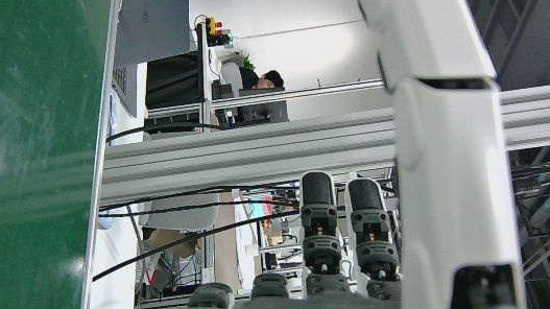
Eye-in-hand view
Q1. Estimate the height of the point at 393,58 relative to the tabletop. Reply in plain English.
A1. Relative to the tabletop, the height of the point at 393,58 is 170mm.

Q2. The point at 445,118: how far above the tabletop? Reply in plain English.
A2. Measured up from the tabletop, the point at 445,118 is at 175mm.

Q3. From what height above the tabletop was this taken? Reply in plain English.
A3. The camera is 142mm above the tabletop.

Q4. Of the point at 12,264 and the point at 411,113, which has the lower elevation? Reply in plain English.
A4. The one that's lower is the point at 12,264.

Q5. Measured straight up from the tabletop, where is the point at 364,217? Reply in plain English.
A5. The point at 364,217 is 178mm above the tabletop.

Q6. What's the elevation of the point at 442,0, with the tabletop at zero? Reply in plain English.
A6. The point at 442,0 is 182mm above the tabletop.

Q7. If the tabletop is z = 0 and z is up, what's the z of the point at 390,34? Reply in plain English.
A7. Measured up from the tabletop, the point at 390,34 is at 170mm.

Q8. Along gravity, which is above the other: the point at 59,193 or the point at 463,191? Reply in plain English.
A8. The one that's higher is the point at 463,191.

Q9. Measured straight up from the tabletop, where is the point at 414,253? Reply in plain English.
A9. The point at 414,253 is 166mm above the tabletop.

